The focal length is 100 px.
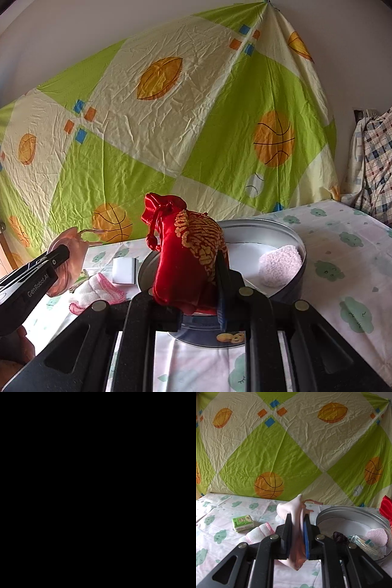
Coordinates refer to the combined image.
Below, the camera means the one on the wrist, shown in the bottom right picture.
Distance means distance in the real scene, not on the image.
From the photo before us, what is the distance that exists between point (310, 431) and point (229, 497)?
0.545 meters

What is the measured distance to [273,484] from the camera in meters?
0.477

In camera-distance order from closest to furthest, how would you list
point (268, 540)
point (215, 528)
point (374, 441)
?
1. point (268, 540)
2. point (215, 528)
3. point (374, 441)

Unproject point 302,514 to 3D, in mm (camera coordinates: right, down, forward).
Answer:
(9, 26, 110)

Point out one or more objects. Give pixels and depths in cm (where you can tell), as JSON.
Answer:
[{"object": "round metal tin", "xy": [349, 512], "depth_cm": 36.9}, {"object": "green tissue pack", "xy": [242, 523], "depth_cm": 29.0}, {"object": "basketball-print sheet", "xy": [283, 442], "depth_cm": 40.8}, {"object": "cloud-print bed sheet", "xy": [207, 536]}, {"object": "clear plastic packet", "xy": [363, 544]}, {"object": "pale pink pouch", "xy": [296, 510], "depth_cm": 11.1}]

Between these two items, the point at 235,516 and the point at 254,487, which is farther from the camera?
the point at 254,487

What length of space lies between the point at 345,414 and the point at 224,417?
2.008ft

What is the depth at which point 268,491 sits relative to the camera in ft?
1.627

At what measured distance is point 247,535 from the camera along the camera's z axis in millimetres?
244

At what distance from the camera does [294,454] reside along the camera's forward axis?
1.384 feet

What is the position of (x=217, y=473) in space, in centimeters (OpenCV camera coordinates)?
(-43.3, -9.2, 46.2)

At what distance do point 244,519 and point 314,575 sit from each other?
0.881ft

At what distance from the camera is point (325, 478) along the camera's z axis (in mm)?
473

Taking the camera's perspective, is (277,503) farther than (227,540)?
Yes

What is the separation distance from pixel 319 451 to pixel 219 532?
19.52 inches

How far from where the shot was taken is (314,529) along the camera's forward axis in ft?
0.292

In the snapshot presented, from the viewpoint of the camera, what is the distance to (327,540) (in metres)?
0.070

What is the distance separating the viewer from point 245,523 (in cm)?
29.4
